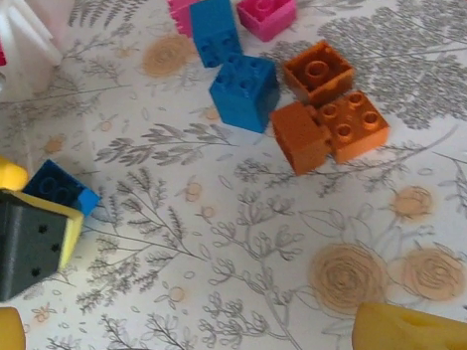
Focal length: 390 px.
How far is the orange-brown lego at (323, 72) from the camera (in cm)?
23.4
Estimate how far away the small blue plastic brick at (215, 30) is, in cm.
27.2
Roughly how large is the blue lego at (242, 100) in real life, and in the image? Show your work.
Actual size ≈ 4.6 cm
Edge pixels: (235, 125), (254, 58)
Size in the image = √((254 - 235)² + (125 - 58)²) = 70 px
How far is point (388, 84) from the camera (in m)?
0.248
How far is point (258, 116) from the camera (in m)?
0.246
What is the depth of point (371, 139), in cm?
22.2
